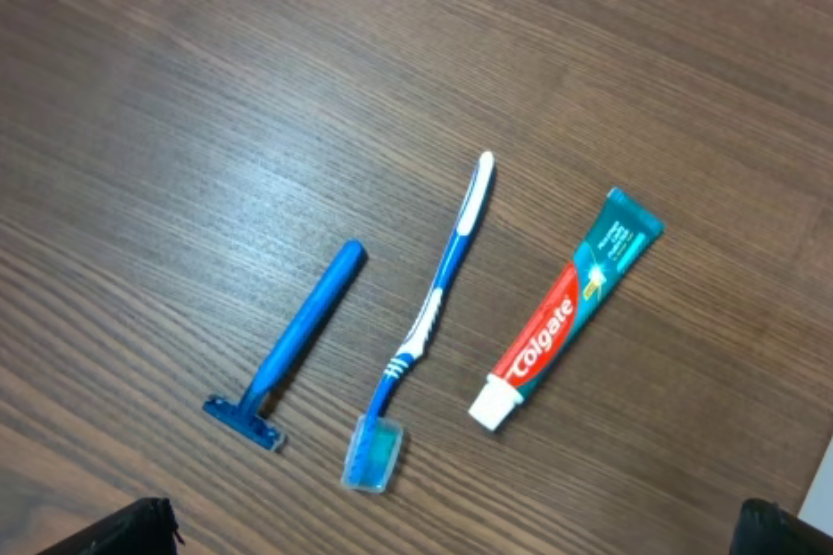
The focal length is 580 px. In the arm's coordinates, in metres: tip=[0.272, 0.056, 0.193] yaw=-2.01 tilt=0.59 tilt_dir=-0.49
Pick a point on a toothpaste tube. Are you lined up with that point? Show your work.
Toothpaste tube: at (625, 231)
Going straight down, the gripper lands at: (440, 443)
Error right in the image: about 0.096 m
Error up in the image: about 0.111 m
Image right, in the arm's axes = (cos(yaw), sin(yaw)) = (cos(-2.01), sin(-2.01)) = (-0.425, -0.905)
Image up, in the arm's axes = (-sin(yaw), cos(yaw)) = (0.905, -0.425)
Move = error right * image right + error up * image up = 0.096 * (-0.425, -0.905) + 0.111 * (0.905, -0.425) = (0.060, -0.134) m
Goal = tip + move = (0.272, 0.056) + (0.060, -0.134) = (0.332, -0.078) m
Distance to move = sqrt(0.060^2 + (-0.134)^2) = 0.147 m
Lined up (within 0.02 m)? 0.147 >= 0.02, so no
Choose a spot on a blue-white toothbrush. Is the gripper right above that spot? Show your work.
Blue-white toothbrush: at (375, 445)
Going straight down, the gripper lands at: (440, 443)
Error right in the image: about -0.032 m
Error up in the image: about -0.001 m
Image right, in the arm's axes = (cos(yaw), sin(yaw)) = (cos(-2.01), sin(-2.01)) = (-0.425, -0.905)
Image up, in the arm's axes = (-sin(yaw), cos(yaw)) = (0.905, -0.425)
Move = error right * image right + error up * image up = -0.032 * (-0.425, -0.905) + (-0.001) * (0.905, -0.425) = (0.013, 0.029) m
Goal = tip + move = (0.272, 0.056) + (0.013, 0.029) = (0.285, 0.085) m
Distance to move = sqrt(0.013^2 + 0.029^2) = 0.032 m
Lined up (within 0.02 m)? 0.032 >= 0.02, so no
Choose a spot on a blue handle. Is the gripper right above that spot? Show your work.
Blue handle: at (339, 273)
Going straight down, the gripper lands at: (440, 443)
Error right in the image: about -0.052 m
Error up in the image: about 0.085 m
Image right, in the arm's axes = (cos(yaw), sin(yaw)) = (cos(-2.01), sin(-2.01)) = (-0.425, -0.905)
Image up, in the arm's axes = (-sin(yaw), cos(yaw)) = (0.905, -0.425)
Move = error right * image right + error up * image up = -0.052 * (-0.425, -0.905) + 0.085 * (0.905, -0.425) = (0.099, 0.011) m
Goal = tip + move = (0.272, 0.056) + (0.099, 0.011) = (0.371, 0.067) m
Distance to move = sqrt(0.099^2 + 0.011^2) = 0.100 m
Lined up (within 0.02 m)? 0.100 >= 0.02, so no
